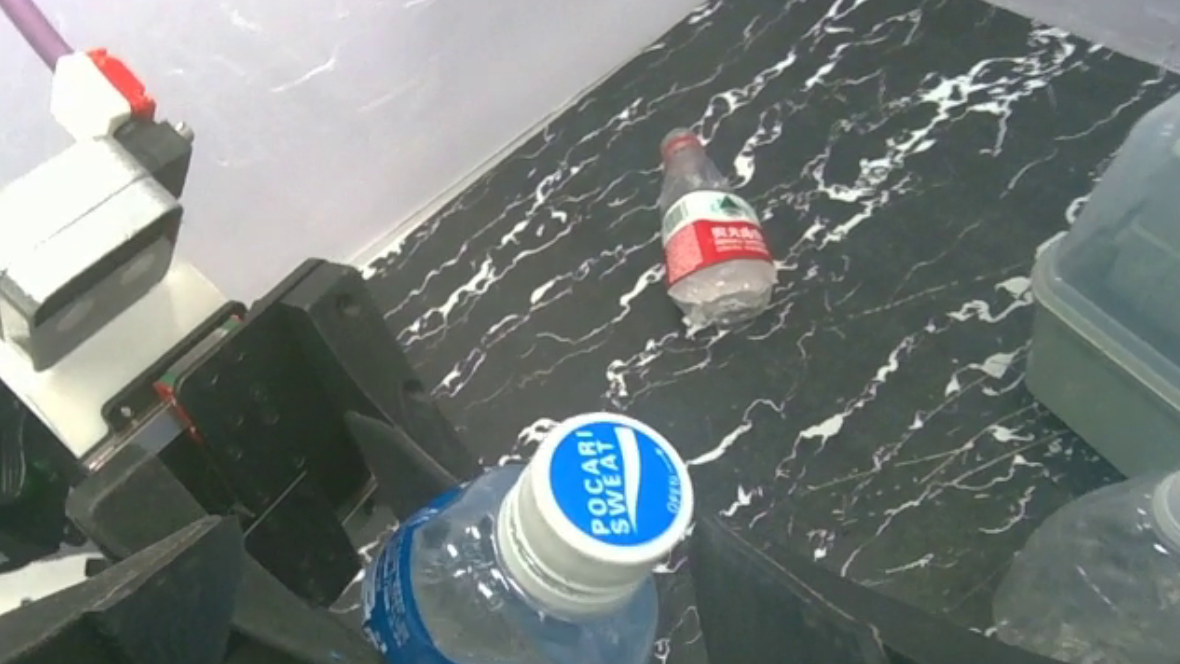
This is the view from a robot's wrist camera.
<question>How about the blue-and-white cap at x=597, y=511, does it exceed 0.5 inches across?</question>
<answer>Yep</answer>
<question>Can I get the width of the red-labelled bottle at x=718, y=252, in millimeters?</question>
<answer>The real width of the red-labelled bottle at x=718, y=252 is roughly 66 millimeters.</answer>
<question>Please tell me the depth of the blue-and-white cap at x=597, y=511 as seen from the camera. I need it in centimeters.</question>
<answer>The blue-and-white cap at x=597, y=511 sits 13.8 centimeters from the camera.</answer>
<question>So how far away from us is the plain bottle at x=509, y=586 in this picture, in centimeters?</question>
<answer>The depth of the plain bottle at x=509, y=586 is 16.0 centimeters.</answer>
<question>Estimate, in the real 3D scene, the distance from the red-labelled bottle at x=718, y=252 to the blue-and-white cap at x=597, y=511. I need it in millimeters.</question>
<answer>Measured in 3D, the distance from the red-labelled bottle at x=718, y=252 to the blue-and-white cap at x=597, y=511 is 459 millimeters.</answer>
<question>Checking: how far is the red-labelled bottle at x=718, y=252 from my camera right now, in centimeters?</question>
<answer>The distance from the camera to the red-labelled bottle at x=718, y=252 is 55.2 centimeters.</answer>
